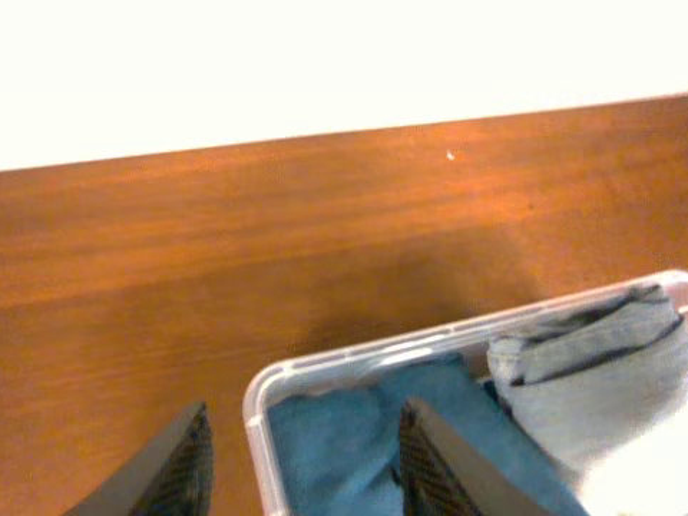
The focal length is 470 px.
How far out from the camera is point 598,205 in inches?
23.60

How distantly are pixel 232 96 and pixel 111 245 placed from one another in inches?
7.68

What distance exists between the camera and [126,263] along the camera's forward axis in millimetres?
452

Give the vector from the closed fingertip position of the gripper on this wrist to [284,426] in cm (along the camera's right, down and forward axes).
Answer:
(-3.2, 7.7, 21.0)

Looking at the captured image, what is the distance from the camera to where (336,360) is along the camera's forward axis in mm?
311

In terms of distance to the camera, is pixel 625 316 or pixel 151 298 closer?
pixel 625 316

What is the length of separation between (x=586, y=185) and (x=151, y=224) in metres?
0.53

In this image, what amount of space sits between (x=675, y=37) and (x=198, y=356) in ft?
2.16

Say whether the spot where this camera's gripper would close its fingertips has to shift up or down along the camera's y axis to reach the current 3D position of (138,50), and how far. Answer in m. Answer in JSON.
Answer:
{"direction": "up", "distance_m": 0.210}

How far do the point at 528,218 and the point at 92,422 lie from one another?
51.2 cm

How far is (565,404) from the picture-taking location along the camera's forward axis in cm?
35.7

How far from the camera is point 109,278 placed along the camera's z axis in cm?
44.3

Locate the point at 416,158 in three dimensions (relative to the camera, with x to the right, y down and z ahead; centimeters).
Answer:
(8.6, -12.1, 57.2)

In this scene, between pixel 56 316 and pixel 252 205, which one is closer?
pixel 56 316

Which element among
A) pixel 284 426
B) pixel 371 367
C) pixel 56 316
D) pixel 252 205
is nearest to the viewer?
pixel 284 426

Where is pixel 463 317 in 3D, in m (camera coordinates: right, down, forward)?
(0.126, 0.063, 0.503)

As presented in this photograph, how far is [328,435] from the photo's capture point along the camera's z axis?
31.5cm

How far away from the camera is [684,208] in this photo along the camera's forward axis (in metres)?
0.63

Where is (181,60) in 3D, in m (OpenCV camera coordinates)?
(-0.146, -0.176, 0.405)

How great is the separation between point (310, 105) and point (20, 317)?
0.36 meters

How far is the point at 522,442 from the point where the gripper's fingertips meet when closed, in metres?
0.30

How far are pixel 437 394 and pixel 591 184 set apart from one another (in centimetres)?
39.9

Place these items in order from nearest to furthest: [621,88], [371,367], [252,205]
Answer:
[371,367] < [252,205] < [621,88]

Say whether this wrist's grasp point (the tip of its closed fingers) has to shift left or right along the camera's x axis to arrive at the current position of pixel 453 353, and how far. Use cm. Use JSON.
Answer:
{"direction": "right", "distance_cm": 9.8}

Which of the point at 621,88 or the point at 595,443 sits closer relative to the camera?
the point at 595,443

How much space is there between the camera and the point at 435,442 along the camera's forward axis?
0.242 ft

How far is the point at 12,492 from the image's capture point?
1.181 feet
